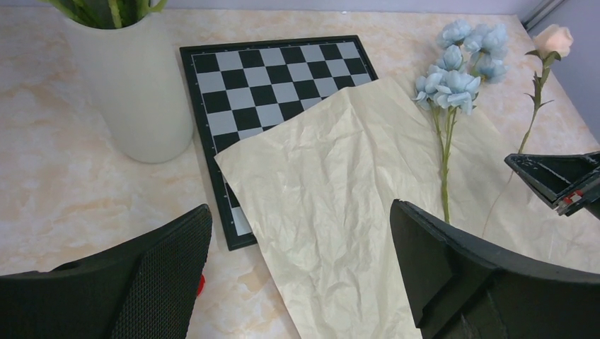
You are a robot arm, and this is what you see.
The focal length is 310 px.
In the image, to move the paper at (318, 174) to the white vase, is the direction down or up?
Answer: Up
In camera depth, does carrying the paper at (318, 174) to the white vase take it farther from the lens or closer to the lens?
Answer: Closer
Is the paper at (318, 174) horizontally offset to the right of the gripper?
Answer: Yes
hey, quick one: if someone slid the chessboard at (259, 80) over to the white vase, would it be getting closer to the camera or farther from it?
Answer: Closer
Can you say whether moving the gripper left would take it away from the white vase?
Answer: No
